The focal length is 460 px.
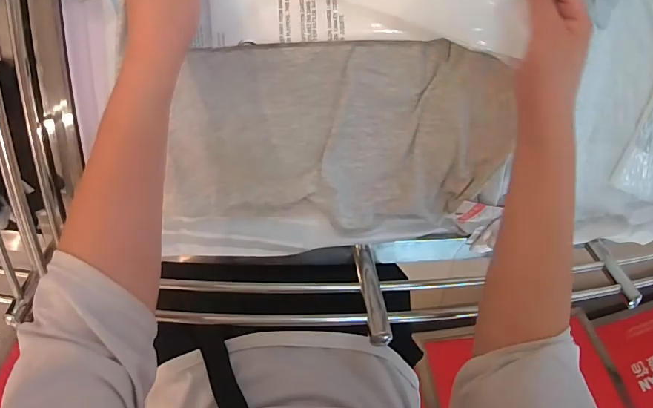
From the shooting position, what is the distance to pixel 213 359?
511 mm

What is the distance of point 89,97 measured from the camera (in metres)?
0.443

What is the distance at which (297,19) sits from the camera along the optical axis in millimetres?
397

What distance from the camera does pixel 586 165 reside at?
0.542m

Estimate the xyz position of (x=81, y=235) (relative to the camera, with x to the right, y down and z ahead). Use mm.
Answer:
(-178, 27, 300)

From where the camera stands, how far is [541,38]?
1.108 ft

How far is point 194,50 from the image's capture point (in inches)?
16.36

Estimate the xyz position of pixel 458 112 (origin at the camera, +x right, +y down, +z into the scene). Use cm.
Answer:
(14.2, -9.2, 46.3)

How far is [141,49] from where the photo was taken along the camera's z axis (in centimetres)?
32.7

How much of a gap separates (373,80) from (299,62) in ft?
0.264

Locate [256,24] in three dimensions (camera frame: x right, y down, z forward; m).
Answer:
(-0.063, -0.166, 0.396)

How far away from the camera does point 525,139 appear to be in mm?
374

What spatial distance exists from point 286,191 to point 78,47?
28.4cm

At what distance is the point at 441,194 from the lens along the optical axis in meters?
0.519

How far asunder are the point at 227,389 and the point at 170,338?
0.129 metres
